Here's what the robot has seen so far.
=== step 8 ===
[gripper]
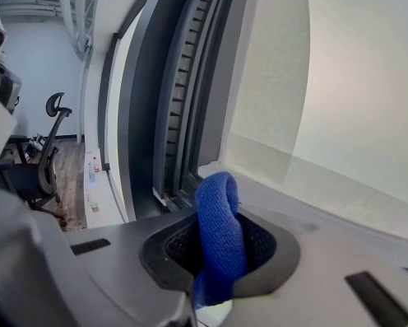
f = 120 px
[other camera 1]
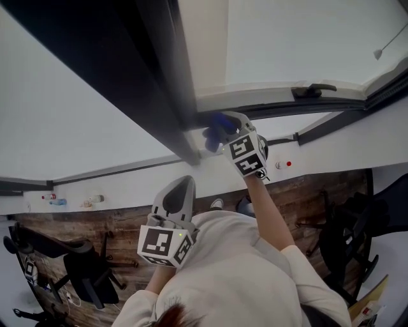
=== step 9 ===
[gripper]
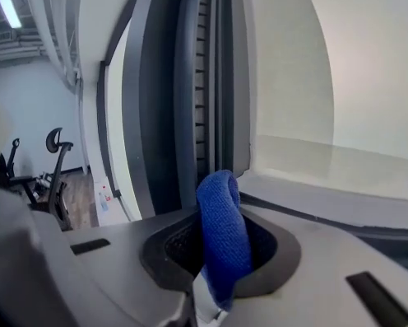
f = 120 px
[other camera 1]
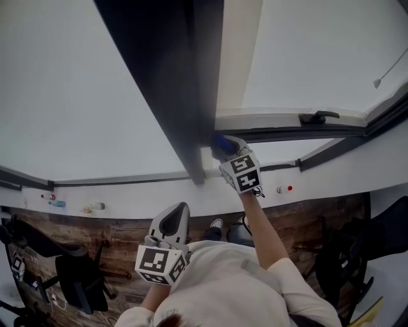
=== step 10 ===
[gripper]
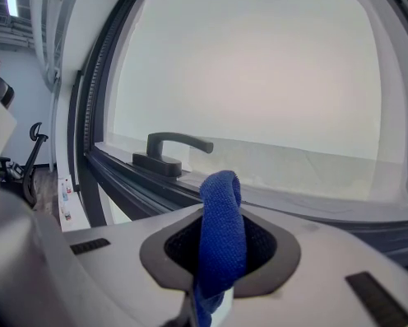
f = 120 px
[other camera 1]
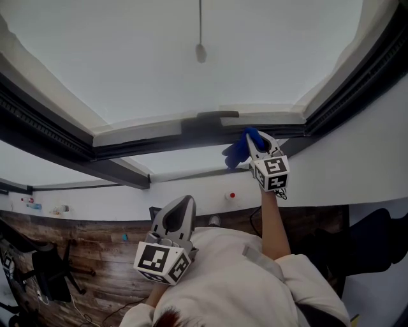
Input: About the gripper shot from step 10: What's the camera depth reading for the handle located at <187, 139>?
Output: 15.9 centimetres
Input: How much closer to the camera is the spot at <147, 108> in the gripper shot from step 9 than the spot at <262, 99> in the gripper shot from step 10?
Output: 3.1 centimetres
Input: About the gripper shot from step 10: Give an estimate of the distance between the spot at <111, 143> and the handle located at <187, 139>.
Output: 39.8 centimetres
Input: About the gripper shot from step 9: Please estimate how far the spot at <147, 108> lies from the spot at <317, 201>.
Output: 17.0 centimetres
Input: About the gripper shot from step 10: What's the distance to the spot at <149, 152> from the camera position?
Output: 20.9 centimetres
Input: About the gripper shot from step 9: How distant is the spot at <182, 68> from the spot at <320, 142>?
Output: 14.7 centimetres
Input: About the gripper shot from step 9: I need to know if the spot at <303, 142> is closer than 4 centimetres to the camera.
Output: No
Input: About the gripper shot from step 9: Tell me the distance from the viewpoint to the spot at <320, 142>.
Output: 9.0 centimetres
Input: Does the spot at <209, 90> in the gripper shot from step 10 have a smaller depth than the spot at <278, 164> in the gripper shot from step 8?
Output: No
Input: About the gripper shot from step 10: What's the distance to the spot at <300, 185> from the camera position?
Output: 11.9 centimetres
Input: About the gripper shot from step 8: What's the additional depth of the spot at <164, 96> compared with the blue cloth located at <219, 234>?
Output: 3.8 centimetres
